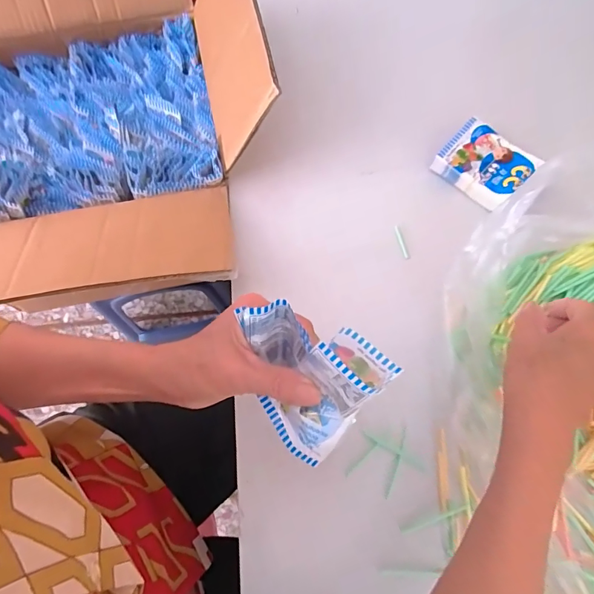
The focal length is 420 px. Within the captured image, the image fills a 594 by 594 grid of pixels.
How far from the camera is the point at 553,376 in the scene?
0.269m

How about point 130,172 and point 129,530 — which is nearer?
point 129,530

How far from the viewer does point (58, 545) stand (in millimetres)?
235

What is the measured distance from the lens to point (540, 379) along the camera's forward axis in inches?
10.69

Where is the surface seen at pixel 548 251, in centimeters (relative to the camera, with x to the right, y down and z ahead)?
(24.1, -4.4, 39.8)

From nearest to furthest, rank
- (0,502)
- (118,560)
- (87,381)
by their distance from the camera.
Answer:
1. (0,502)
2. (118,560)
3. (87,381)

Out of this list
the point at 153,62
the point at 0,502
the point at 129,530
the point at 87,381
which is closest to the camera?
the point at 0,502

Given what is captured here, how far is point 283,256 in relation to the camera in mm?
450

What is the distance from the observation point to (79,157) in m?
0.458

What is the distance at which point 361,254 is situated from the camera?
1.459ft

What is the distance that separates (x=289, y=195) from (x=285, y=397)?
0.274 m

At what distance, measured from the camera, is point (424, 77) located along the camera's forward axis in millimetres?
865

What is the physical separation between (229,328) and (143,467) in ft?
0.885

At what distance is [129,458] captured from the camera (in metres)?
0.443

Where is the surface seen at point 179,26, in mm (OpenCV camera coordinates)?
(-149, -343, 529)

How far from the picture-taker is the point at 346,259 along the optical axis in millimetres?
445

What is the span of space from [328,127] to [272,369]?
71.1cm

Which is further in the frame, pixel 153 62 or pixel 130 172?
pixel 153 62

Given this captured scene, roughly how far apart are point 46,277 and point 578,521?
506 mm

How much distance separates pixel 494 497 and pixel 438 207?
11.58 inches

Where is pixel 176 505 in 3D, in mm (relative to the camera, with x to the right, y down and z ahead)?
(-132, 228, 454)

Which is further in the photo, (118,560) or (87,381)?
(87,381)

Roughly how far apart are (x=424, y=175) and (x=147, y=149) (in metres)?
0.310
